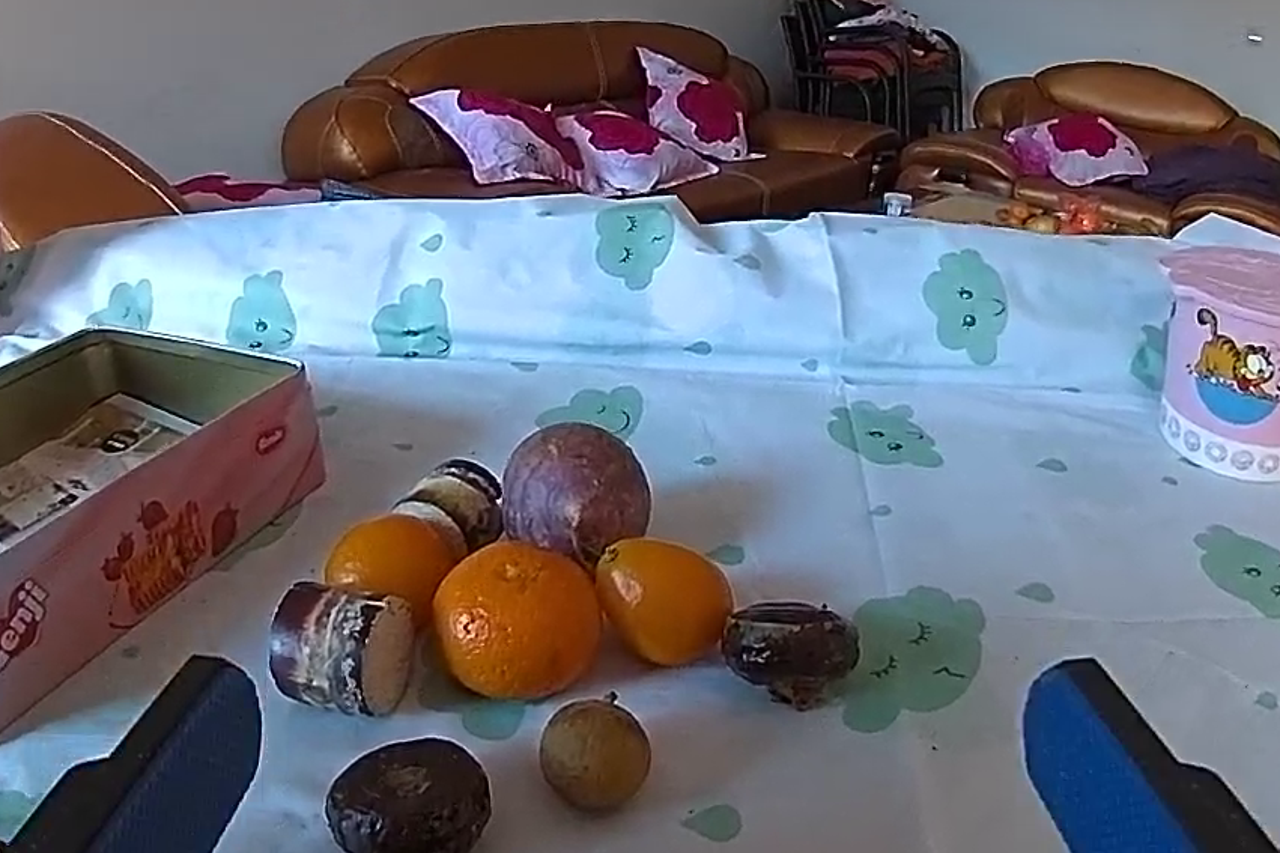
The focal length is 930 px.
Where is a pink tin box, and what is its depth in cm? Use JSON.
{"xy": [74, 566], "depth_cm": 23.6}
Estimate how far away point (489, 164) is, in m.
2.279
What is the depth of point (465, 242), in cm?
48.7
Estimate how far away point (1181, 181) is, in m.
2.854
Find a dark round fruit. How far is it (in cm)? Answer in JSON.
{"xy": [408, 802], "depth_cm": 17.9}
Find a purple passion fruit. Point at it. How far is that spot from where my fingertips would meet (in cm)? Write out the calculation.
Where the fingertips would meet: at (647, 651), depth ≈ 12.9 cm
Purple passion fruit: at (578, 491), depth ≈ 27.3 cm
Ahead = object depth − fingertip depth = 27.3 − 12.9 = 14.4 cm
Right of the fingertips ≈ -1.9 cm
Down from the fingertips ≈ -0.9 cm
Total distance = √(ahead² + right² + down²) = √(14.4² + (-1.9)² + (-0.9)²) = 14.6 cm
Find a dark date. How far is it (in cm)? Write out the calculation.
Location: (788, 652)
Edge pixels: (763, 688), (816, 605)
Size in the image = √((816 − 763)² + (688 − 605)²) = 98 px
Actual size ≈ 2.6 cm
Depth = focal length × actual size / size in the image = 930 × 2.6 / 98 = 24.7 cm
